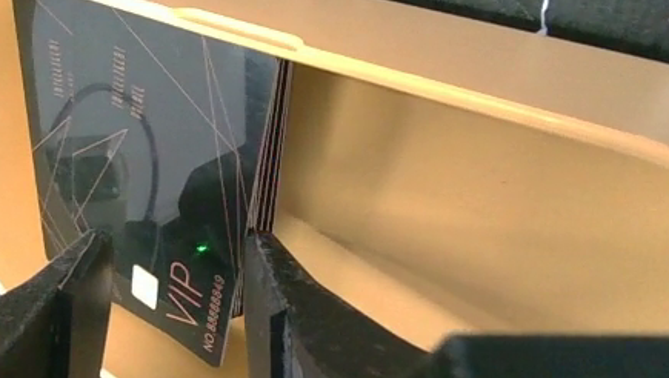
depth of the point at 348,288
~0.167 metres
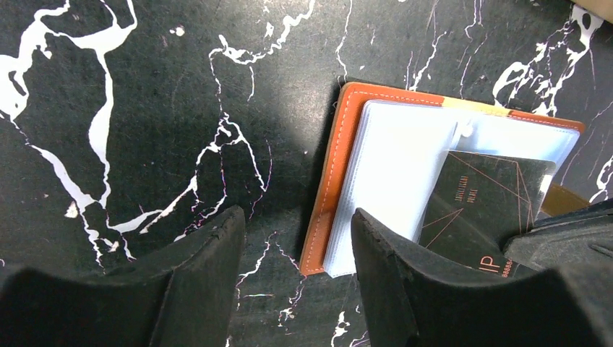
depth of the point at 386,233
~0.106 metres
